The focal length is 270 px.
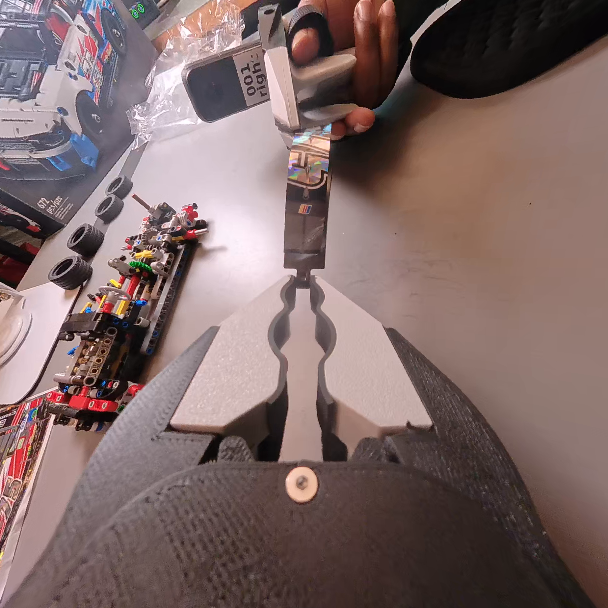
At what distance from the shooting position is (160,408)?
0.07 meters

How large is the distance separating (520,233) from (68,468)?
38.5 centimetres

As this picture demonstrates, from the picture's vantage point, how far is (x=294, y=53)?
0.577 ft

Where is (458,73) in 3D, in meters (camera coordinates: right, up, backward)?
(0.128, 0.191, -0.219)

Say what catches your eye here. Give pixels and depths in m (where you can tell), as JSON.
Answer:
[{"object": "clear plastic bag", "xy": [179, 55]}, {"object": "half-built Lego chassis", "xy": [131, 295]}, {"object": "white tray", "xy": [22, 329], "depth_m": 0.349}, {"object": "grey table", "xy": [466, 295], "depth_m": 0.159}]

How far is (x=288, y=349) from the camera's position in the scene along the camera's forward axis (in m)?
0.19

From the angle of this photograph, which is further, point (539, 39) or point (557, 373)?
point (539, 39)

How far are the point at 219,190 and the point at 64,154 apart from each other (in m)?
0.35

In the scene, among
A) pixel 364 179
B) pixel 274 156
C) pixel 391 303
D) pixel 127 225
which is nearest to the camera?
pixel 391 303

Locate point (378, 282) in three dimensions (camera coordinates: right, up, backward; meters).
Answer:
(0.052, 0.015, -0.185)

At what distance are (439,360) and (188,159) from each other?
0.42m

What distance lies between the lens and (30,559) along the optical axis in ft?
0.66

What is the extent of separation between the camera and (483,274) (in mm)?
160

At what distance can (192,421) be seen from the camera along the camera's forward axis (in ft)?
0.21

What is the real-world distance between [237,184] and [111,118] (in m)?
0.38

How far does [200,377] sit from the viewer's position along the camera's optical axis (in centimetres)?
7.6

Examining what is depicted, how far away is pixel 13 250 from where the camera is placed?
147.3cm

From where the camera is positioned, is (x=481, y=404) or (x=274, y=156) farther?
(x=274, y=156)
